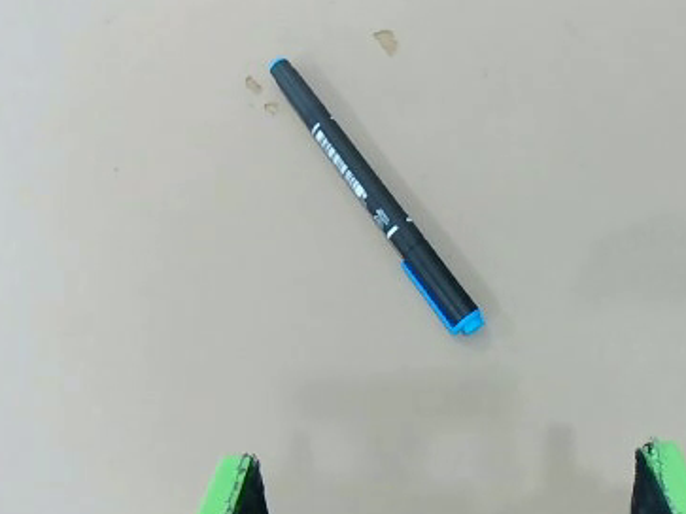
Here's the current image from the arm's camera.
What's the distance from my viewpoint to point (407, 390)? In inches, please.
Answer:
9.3 in.
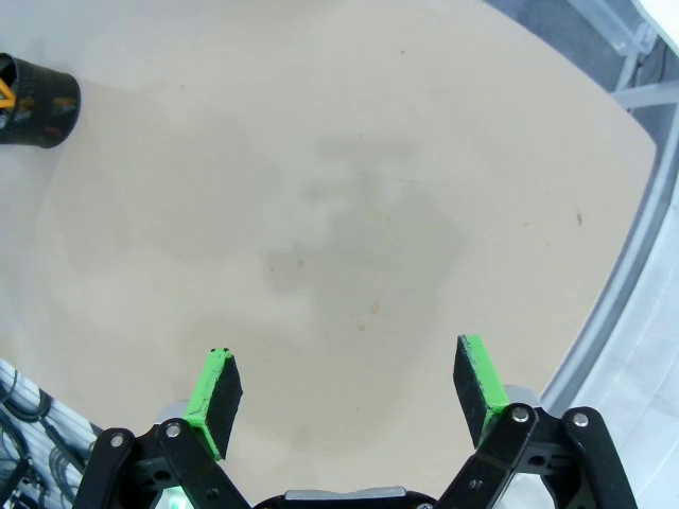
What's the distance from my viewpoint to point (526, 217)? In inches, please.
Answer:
13.3 in.
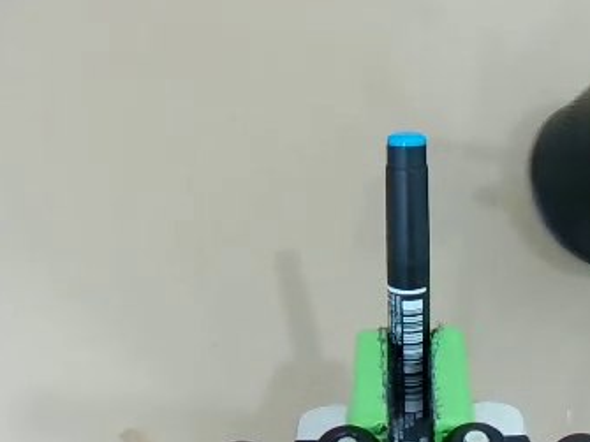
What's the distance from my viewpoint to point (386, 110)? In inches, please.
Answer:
10.3 in.
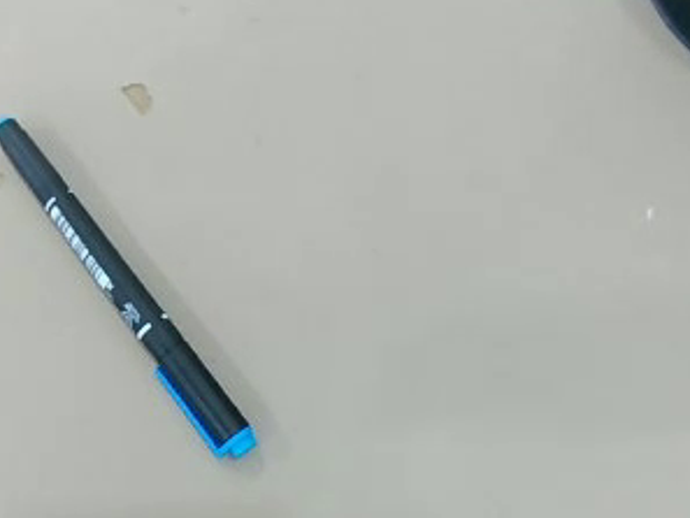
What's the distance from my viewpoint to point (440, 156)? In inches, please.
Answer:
10.3 in.
